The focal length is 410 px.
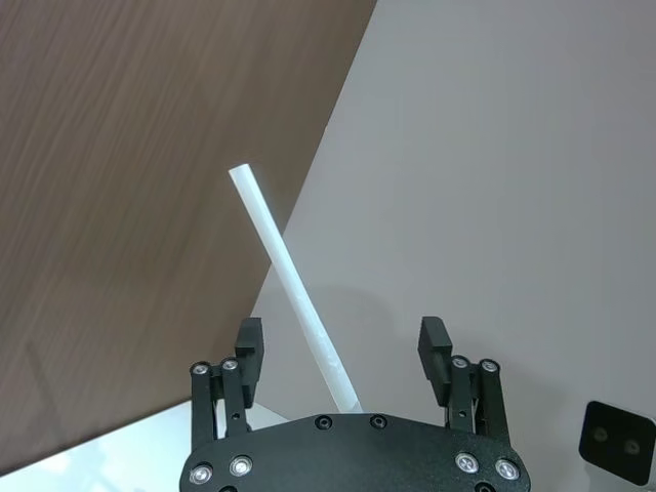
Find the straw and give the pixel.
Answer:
[292, 282]

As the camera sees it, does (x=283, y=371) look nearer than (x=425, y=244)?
No

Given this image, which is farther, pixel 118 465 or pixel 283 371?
pixel 283 371

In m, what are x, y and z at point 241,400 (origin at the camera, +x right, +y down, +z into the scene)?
(-0.032, 0.058, 0.152)

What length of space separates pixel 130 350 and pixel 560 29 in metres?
0.665

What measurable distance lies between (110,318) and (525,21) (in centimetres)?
62.8

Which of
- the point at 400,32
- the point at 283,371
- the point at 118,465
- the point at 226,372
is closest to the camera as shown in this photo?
the point at 226,372

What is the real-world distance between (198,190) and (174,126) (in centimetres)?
8.9

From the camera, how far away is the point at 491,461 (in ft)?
0.380

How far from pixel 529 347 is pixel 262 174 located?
1.389 ft

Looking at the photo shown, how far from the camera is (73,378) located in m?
0.405

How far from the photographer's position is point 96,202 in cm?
35.0

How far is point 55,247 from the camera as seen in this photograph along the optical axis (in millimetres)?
331

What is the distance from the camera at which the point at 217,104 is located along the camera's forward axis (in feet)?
1.448

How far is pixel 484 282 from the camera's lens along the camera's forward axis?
21.06 inches

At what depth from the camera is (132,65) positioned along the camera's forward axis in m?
0.329

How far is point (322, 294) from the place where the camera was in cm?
66.8

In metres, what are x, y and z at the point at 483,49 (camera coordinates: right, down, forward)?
(0.218, -0.277, 0.558)
